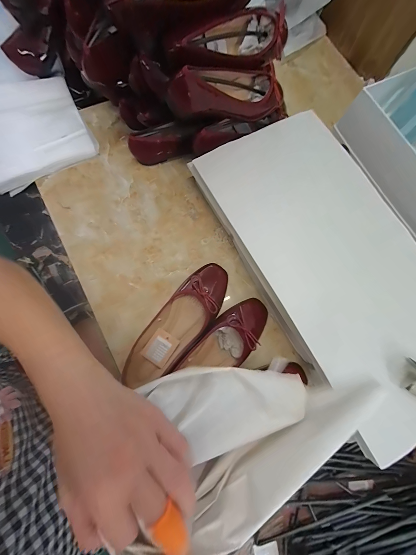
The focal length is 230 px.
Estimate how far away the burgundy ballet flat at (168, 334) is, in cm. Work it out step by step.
Endpoints: (224, 270), (127, 386)
True size ≈ 25.7 cm
Size in pixels = √((224 - 127)² + (386 - 270)²) = 151 px
Depth = focal length × true size / size in pixels = 230 × 25.7 / 151 = 39.1 cm
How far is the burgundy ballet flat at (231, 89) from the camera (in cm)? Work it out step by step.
Endpoints: (166, 94), (282, 92)
True size ≈ 19.3 cm
Size in pixels = √((282 - 166)² + (94 - 92)²) = 116 px
Depth = focal length × true size / size in pixels = 230 × 19.3 / 116 = 38.3 cm
